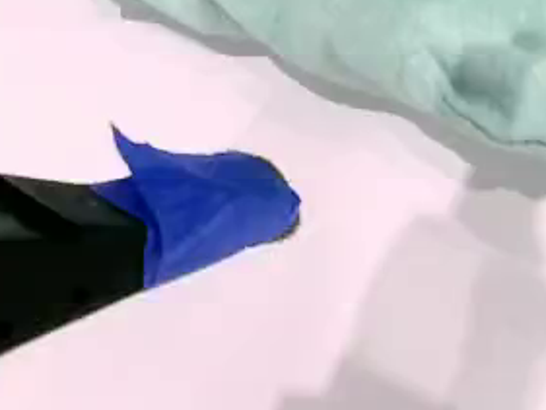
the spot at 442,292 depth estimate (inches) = 6.5
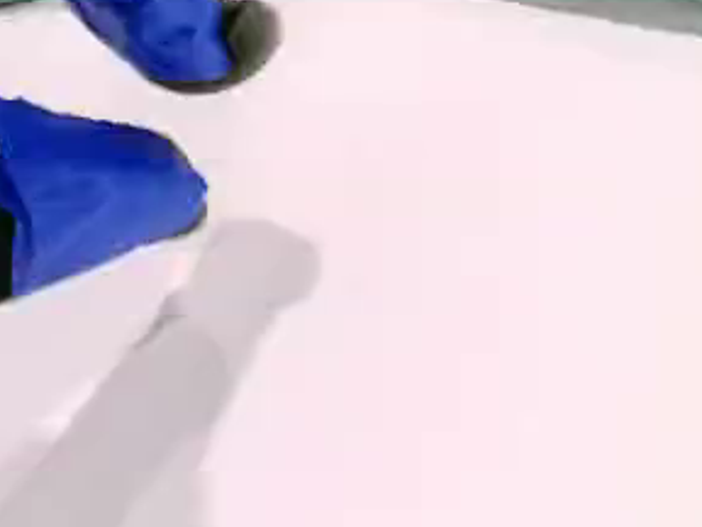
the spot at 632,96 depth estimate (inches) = 6.1
